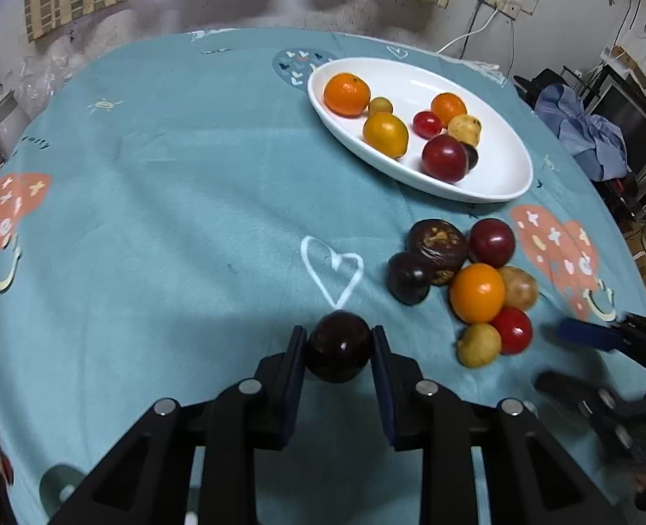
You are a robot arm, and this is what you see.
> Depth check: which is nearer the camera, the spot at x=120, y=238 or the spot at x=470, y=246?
the spot at x=120, y=238
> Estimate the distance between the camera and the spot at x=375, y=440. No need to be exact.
about 13 cm
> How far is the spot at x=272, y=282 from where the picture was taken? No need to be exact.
about 17 cm
